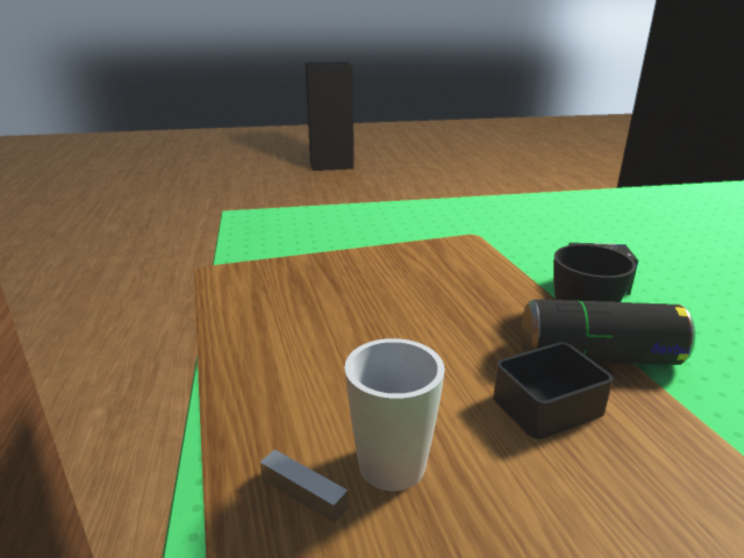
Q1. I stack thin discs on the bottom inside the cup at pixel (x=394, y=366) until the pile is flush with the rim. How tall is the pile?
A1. 0.080 meters.

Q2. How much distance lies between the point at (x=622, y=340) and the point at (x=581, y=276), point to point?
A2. 0.072 meters.

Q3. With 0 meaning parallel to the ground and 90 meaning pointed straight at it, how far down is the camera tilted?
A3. 27°.

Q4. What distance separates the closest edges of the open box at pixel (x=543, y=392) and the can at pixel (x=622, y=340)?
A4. 0.004 meters.

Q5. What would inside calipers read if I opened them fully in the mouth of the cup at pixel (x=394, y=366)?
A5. 0.054 meters.

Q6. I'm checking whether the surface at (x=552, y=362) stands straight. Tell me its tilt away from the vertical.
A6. 0°.

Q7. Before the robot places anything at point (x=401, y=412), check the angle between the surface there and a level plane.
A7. 86°.

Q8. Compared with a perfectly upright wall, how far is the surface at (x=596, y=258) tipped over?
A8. 7°.

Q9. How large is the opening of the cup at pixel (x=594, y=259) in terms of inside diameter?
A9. 0.069 meters.

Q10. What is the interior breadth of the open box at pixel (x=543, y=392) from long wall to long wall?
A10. 0.052 meters.

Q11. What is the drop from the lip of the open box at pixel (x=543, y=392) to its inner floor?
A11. 0.031 meters.

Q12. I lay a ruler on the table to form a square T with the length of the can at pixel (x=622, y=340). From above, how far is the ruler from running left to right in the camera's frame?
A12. 86°.

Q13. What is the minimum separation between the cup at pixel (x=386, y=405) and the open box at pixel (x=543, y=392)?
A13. 0.078 meters.

